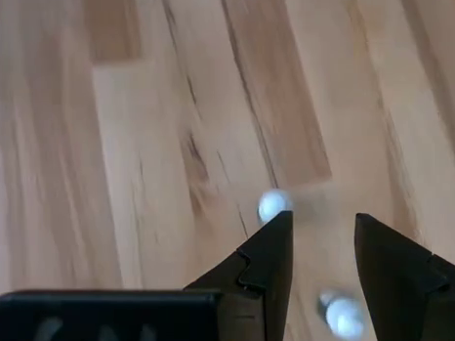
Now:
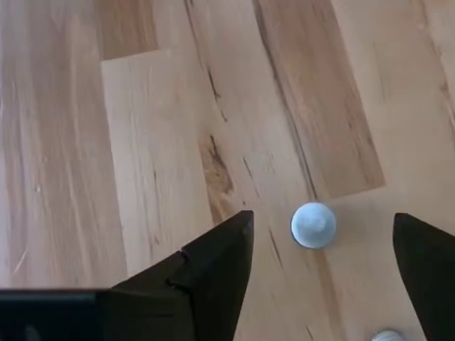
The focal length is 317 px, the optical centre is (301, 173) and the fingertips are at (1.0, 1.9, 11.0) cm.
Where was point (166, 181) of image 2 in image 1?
[151, 172]
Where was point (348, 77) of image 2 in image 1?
[304, 90]
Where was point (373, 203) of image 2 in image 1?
[322, 190]
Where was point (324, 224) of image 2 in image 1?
[284, 202]
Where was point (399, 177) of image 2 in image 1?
[343, 171]
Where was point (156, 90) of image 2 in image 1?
[142, 94]
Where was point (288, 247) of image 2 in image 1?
[254, 225]
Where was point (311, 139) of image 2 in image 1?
[273, 138]
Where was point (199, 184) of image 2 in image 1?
[180, 175]
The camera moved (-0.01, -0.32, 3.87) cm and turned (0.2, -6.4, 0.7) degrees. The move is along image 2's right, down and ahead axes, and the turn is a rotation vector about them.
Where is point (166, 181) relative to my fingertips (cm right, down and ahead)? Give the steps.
Match in image 1: (151, 172)
Lens distortion: small
With the camera's turn undone = (151, 172) rotated by (-0.2, 6.4, -0.7) degrees = (192, 175)
Parallax in x = 192 − 166 = 26 px
Pixels from centre = 192 − 301 = -109 px
Depth = (focal length × move right − pixels from centre × move ahead) ÷ parallax = (317 × (-0.01) − (-109) × 3.87) ÷ 26 = (-3.17 − (-421.83)) ÷ 26 = 418.66 ÷ 26 = 16.1 cm
Right of the camera = (x − centre x) × depth ÷ focal length = (166 − 301) × 16.1 ÷ 317 = -6.9 cm
Down from the camera = (y − centre y) × depth ÷ focal length = (181 − 173) × 16.1 ÷ 317 = 0.4 cm
Offset = (right, down, depth) − fingertips = (-6.9, 0.4, 16.1) − (1.0, 1.9, 11.0) = (-7.9, -1.5, 5.1) cm
Between the fingers? no
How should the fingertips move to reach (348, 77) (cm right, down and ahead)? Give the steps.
Match in image 1: (304, 90)
Lens distortion: small
With the camera's turn undone = (304, 90) rotated by (-0.2, 6.4, -0.7) degrees = (339, 90)
Parallax in y = 90 − 77 = 13 px
Pixels from centre = 90 − 173 = -83 px
Depth = (focal length × move down − pixels from centre × move ahead) ÷ parallax = (317 × (-0.32) − (-83) × 3.87) ÷ 13 = (-101.44 − (-321.21)) ÷ 13 = 219.77 ÷ 13 = 16.9 cm
Right of the camera = (x − centre x) × depth ÷ focal length = (348 − 301) × 16.9 ÷ 317 = 2.5 cm
Down from the camera = (y − centre y) × depth ÷ focal length = (77 − 173) × 16.9 ÷ 317 = -5.1 cm
Offset = (right, down, depth) − fingertips = (2.5, -5.1, 16.9) − (1.0, 1.9, 11.0) = (1.5, -7.0, 5.9) cm
Between the fingers? no
